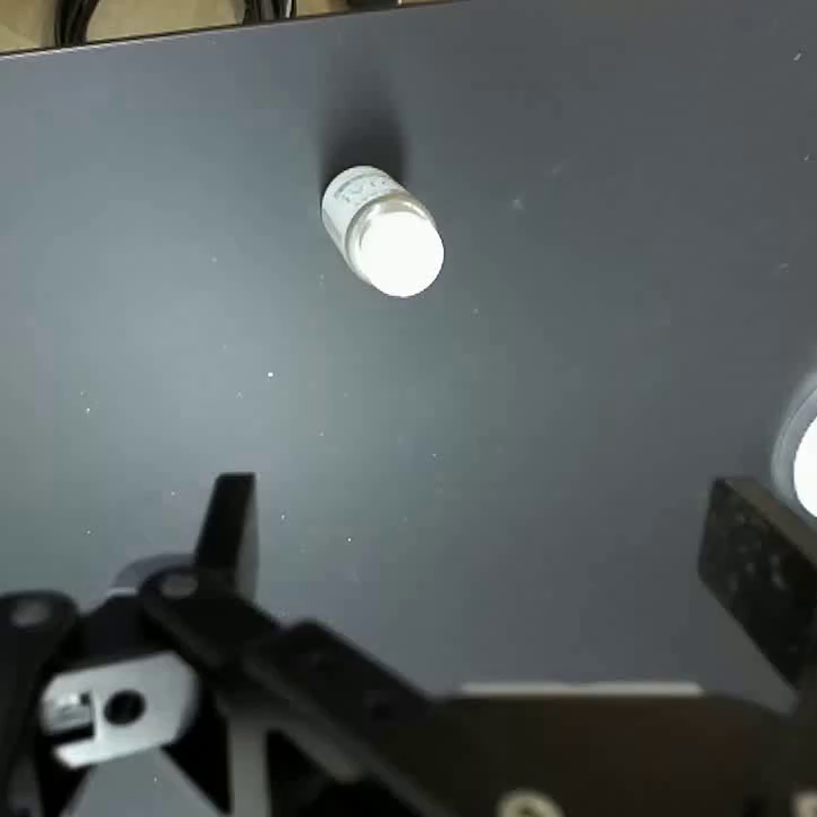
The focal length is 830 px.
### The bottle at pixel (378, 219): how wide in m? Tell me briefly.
The bottle at pixel (378, 219) is approximately 0.048 m in width.

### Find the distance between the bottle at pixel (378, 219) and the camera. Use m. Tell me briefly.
The bottle at pixel (378, 219) appears at a camera distance of 0.421 m.

